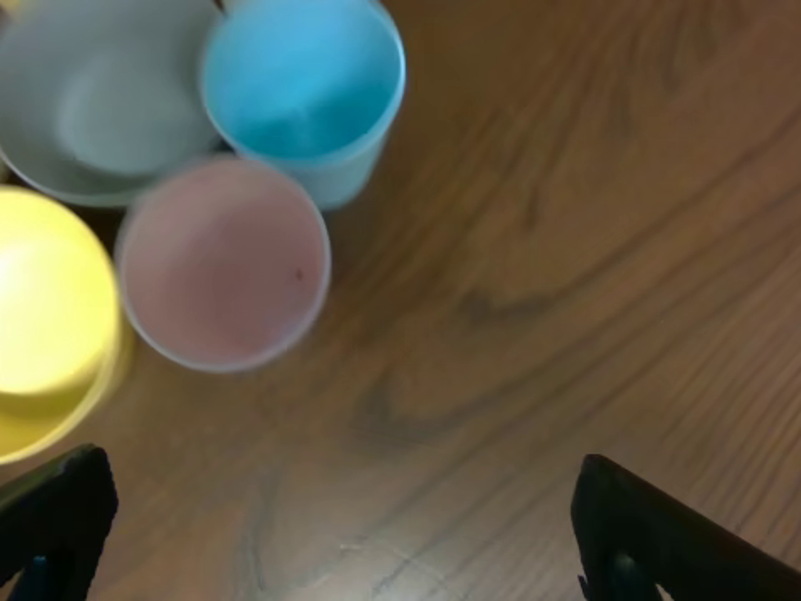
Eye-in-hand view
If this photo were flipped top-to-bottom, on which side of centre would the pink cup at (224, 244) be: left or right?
left

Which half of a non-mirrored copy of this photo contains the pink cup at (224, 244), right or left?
left

